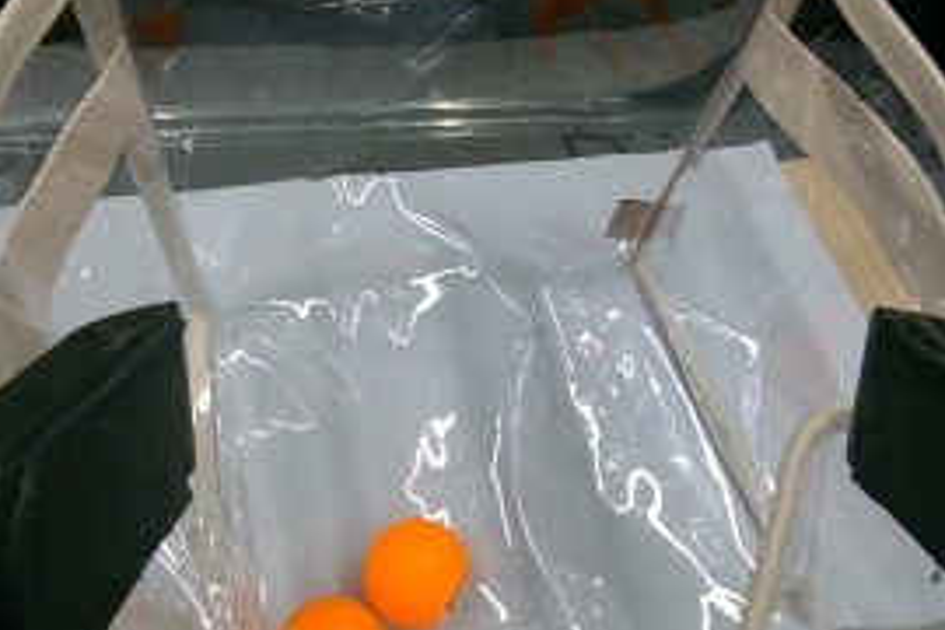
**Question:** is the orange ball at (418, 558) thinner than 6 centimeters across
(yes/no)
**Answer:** yes

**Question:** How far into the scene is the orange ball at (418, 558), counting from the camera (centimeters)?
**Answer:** 28.7 centimeters

